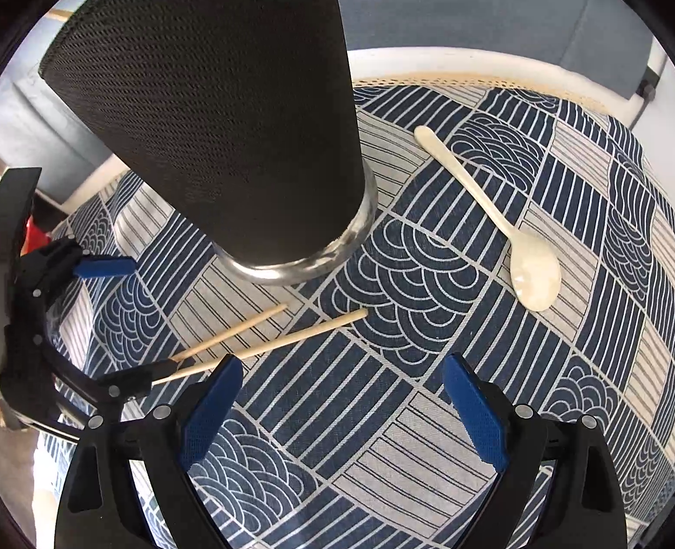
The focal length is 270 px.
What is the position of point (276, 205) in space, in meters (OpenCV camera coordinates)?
(-0.024, -0.028, 0.102)

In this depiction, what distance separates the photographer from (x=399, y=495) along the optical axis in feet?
0.347

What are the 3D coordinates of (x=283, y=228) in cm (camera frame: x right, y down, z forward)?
(-2.4, -2.1, 11.8)

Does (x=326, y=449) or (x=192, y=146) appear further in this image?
(x=326, y=449)

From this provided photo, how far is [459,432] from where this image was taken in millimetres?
113

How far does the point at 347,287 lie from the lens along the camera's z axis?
14.9 centimetres

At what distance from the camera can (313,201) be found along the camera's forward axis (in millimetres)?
113

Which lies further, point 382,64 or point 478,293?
point 382,64

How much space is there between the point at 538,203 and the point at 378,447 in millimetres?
190

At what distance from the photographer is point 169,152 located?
62mm

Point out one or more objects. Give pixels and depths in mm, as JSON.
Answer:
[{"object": "chopsticks", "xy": [274, 344], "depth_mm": 142}, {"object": "holder", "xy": [236, 125], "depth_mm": 63}, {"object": "pale spoon", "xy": [514, 230], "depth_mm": 137}]

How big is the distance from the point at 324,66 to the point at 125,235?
24.6 cm

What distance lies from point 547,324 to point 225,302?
0.201 metres

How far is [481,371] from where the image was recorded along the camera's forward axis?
0.122 m

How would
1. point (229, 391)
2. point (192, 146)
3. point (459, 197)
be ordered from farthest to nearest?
point (459, 197) → point (229, 391) → point (192, 146)

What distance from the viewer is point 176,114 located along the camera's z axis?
2.01 inches

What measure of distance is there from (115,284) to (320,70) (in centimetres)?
24.3

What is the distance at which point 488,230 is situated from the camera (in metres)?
0.146
